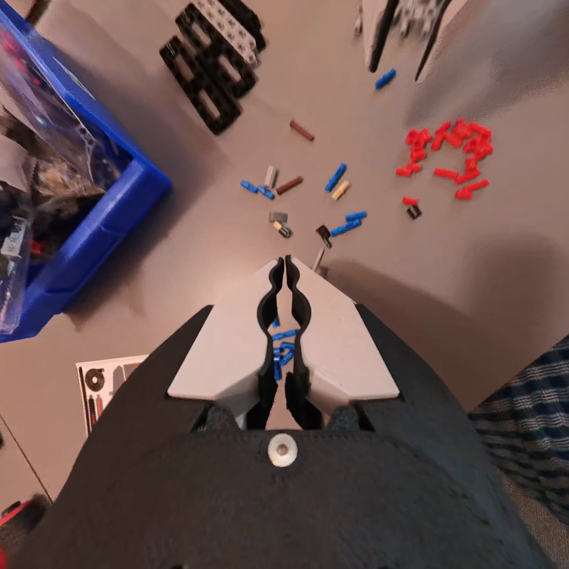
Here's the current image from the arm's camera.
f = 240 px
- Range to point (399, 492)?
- 4.3 centimetres
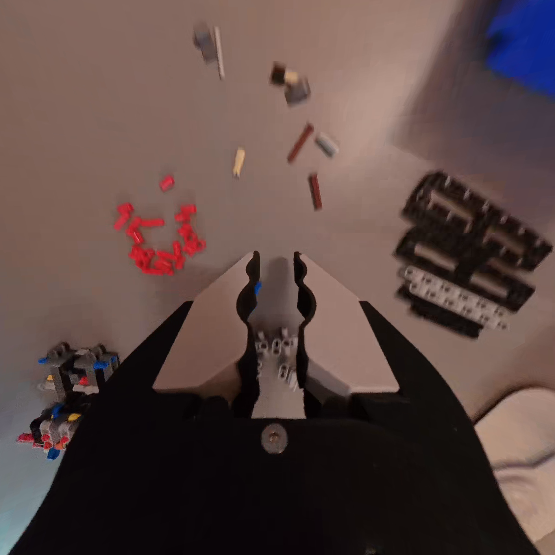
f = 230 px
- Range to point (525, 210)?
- 16.2 centimetres
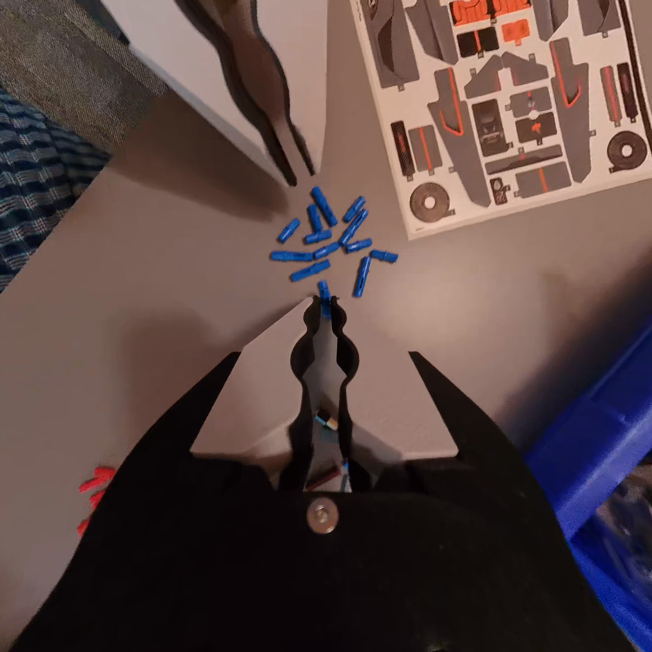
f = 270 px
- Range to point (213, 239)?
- 16.3 centimetres
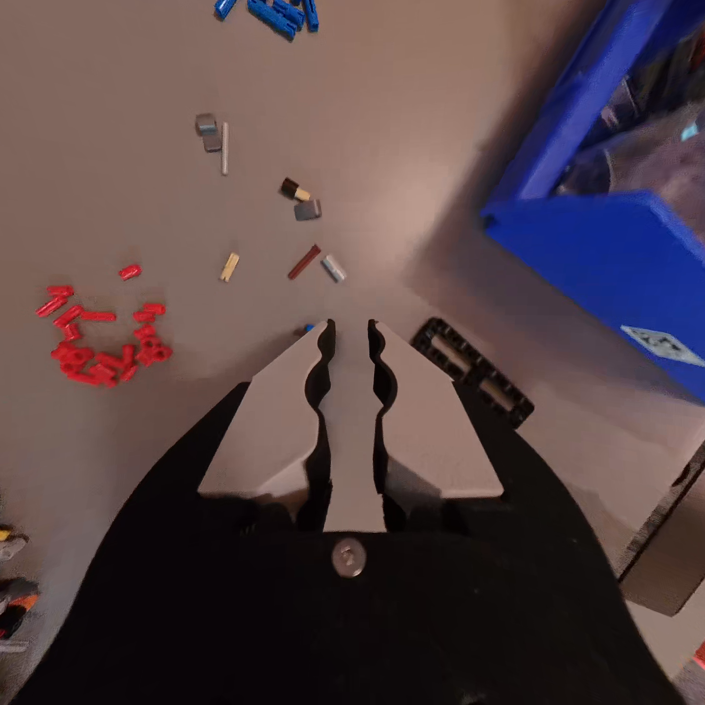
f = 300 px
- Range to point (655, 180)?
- 16.1 centimetres
